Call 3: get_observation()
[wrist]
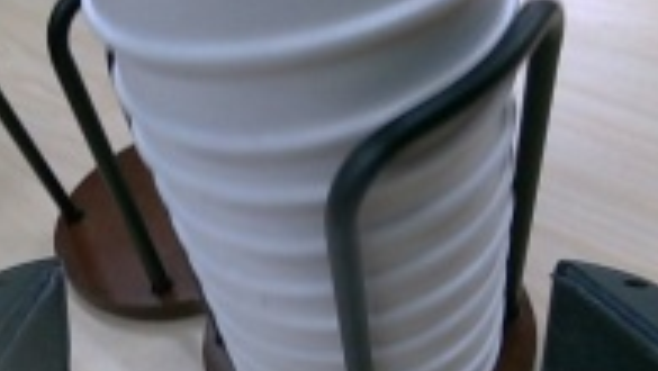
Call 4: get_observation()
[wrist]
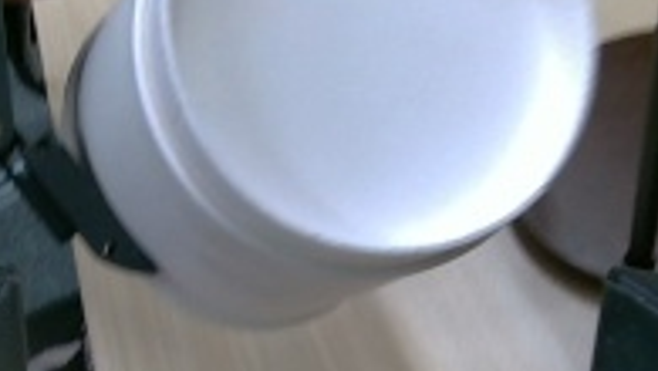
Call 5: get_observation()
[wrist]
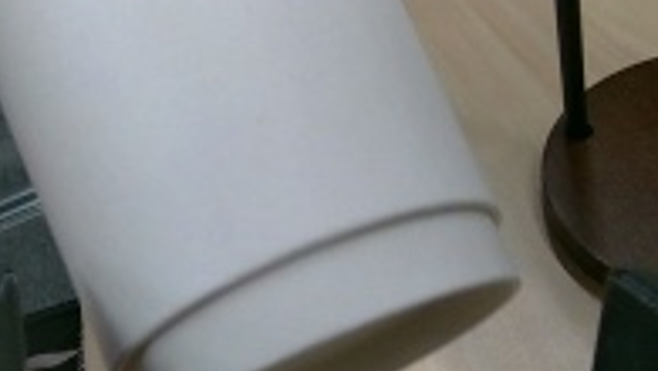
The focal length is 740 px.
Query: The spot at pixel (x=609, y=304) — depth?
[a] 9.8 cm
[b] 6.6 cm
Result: a
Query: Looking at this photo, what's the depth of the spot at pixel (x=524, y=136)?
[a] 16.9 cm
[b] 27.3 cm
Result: b
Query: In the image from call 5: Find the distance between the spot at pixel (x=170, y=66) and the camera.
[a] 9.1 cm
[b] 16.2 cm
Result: a
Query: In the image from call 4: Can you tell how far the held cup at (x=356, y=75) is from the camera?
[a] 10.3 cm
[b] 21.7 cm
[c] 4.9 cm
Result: a
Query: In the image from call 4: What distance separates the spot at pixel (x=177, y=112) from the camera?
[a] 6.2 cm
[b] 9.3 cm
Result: b
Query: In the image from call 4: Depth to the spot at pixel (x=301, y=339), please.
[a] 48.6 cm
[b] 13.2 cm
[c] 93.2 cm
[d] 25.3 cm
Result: d
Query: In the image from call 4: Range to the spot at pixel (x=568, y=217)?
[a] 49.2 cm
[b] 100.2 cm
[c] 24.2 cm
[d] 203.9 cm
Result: c
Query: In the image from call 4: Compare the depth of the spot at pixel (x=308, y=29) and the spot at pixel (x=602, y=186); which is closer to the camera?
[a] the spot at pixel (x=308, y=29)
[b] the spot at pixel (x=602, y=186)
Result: a
